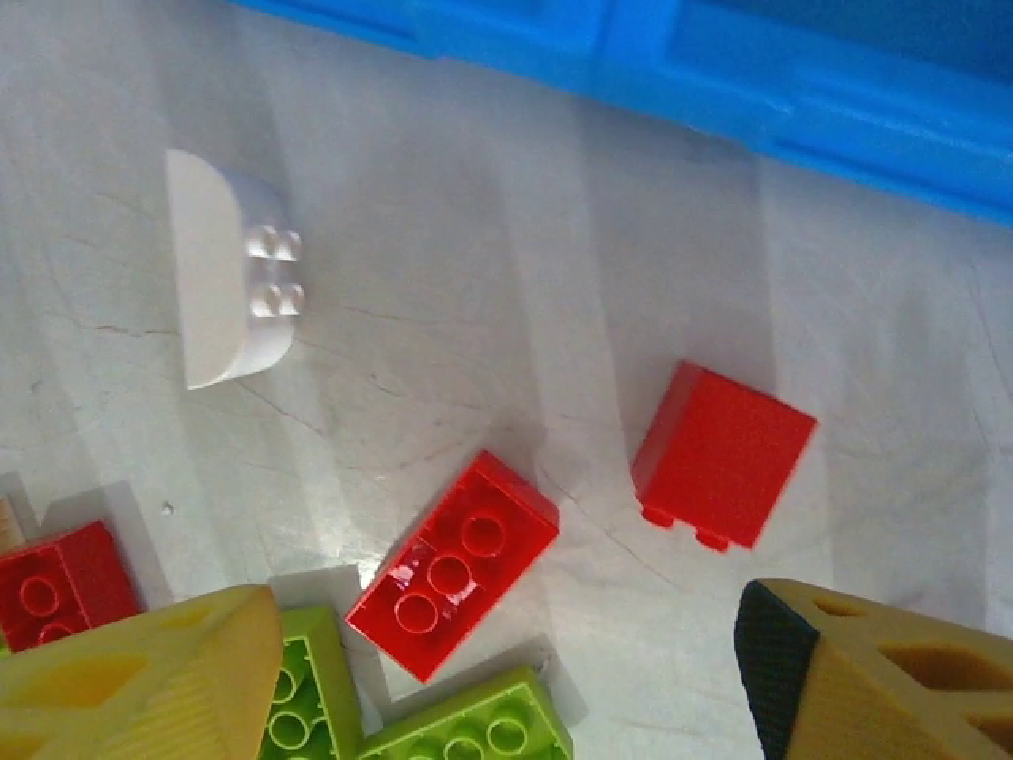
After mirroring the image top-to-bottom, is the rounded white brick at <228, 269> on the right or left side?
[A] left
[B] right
[A] left
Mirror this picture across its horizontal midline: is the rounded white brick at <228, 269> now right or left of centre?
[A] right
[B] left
[B] left
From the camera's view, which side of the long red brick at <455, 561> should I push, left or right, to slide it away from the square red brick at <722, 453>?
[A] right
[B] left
[A] right
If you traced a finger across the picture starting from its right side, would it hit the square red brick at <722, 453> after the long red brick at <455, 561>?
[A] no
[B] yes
[A] no
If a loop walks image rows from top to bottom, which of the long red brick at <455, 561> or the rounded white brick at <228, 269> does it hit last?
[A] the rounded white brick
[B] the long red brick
[B] the long red brick
